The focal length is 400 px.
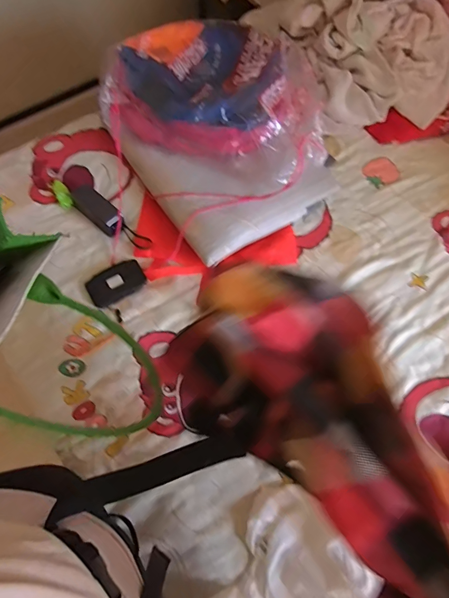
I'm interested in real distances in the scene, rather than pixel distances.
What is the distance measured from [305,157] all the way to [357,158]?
11.37 inches

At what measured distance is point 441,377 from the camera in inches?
32.79

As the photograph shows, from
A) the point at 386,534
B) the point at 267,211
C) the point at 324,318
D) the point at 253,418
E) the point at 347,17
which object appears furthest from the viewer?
the point at 347,17

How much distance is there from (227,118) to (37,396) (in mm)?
679

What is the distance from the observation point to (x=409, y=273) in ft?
3.037

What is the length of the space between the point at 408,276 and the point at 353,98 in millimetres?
481

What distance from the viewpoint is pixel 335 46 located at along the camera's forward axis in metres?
1.029

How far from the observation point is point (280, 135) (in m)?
0.815

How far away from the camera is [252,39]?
0.885m

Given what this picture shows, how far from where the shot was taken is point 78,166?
38.13 inches

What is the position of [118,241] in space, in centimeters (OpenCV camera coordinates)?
(-23.8, -12.9, 90.1)

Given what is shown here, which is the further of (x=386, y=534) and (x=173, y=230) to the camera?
(x=173, y=230)

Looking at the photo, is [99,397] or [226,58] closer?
[99,397]

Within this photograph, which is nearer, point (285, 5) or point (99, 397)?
point (99, 397)

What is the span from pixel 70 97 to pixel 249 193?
1.071 metres

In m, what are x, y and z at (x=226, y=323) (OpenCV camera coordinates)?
(0.002, 0.024, 0.396)

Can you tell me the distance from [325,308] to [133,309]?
54.4 centimetres

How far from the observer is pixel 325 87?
1.020 metres

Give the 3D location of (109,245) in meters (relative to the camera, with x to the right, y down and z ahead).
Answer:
(-0.258, -0.120, 0.900)

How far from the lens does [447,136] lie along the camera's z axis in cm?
107.0

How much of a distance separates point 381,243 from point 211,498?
669 millimetres

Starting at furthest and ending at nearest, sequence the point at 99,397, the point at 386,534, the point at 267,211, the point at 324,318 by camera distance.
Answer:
1. the point at 267,211
2. the point at 99,397
3. the point at 324,318
4. the point at 386,534

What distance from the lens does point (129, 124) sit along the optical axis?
89.1 centimetres
